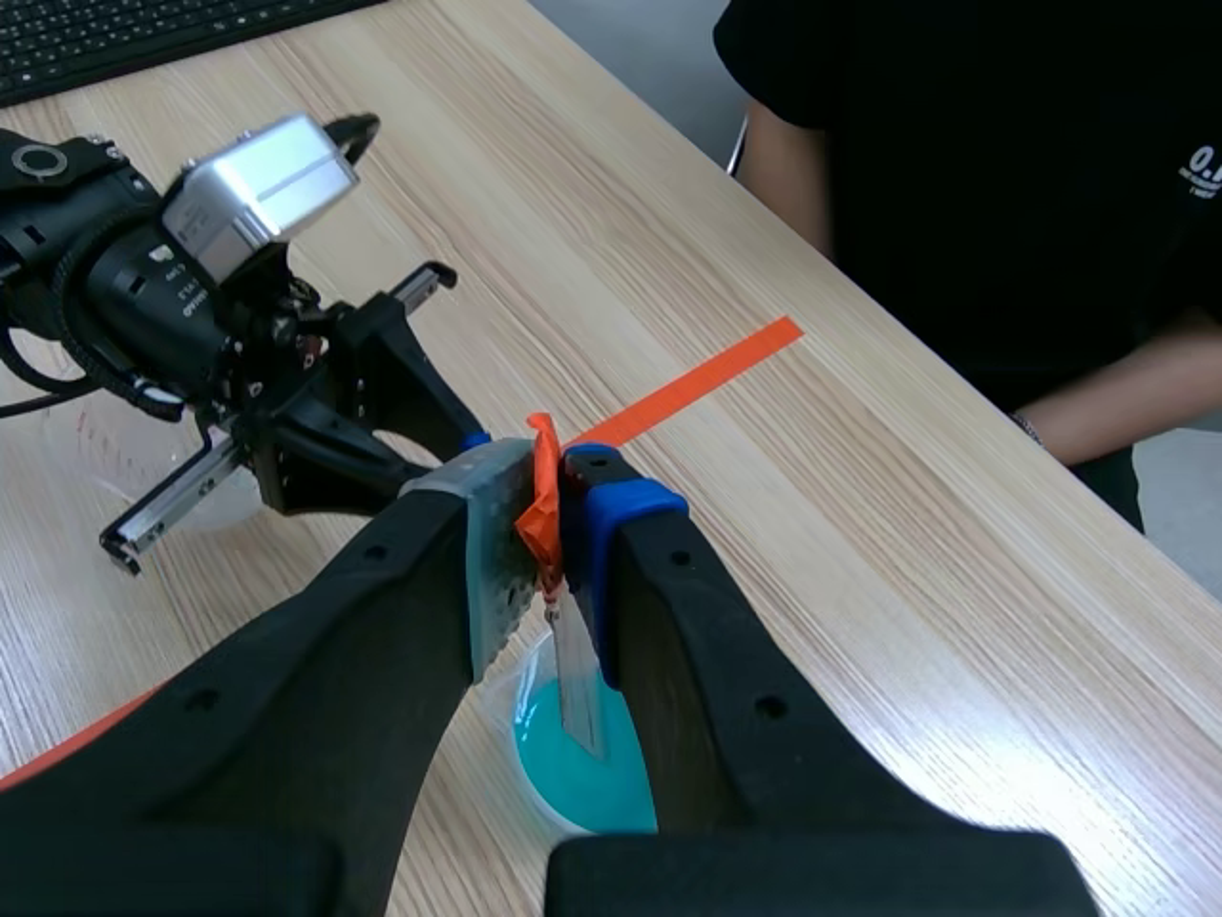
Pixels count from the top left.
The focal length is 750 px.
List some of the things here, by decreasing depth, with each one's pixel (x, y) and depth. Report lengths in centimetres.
orange tape strip: [764, 342]; 51.1 cm
clear plastic cup: [123, 449]; 44.1 cm
orange tape strip: [71, 746]; 36.0 cm
clear cup with turquoise liquid: [573, 789]; 35.0 cm

